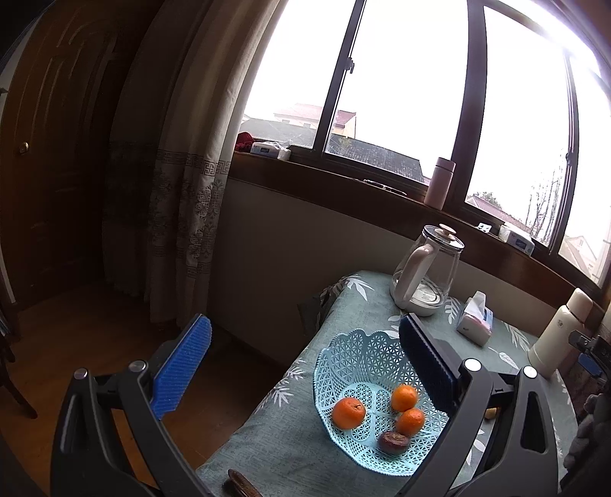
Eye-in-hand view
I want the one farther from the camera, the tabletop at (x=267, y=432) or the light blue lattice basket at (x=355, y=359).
The light blue lattice basket.
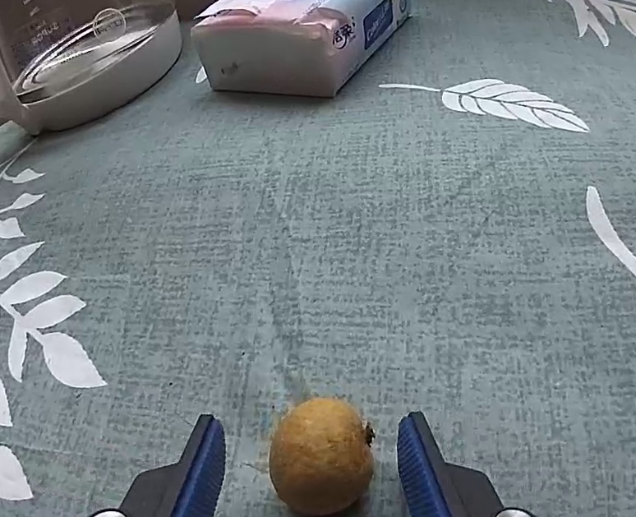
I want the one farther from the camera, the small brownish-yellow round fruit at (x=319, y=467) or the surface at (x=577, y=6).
The surface at (x=577, y=6).
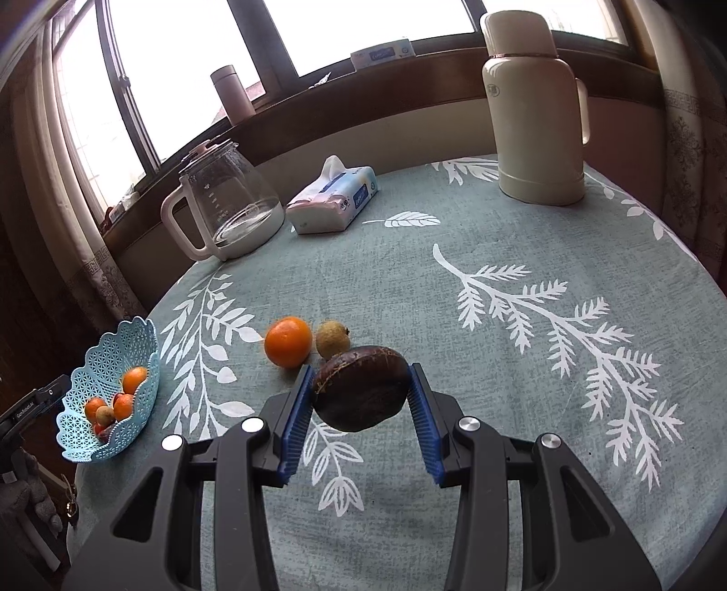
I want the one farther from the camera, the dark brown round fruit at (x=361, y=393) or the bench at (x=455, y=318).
The bench.
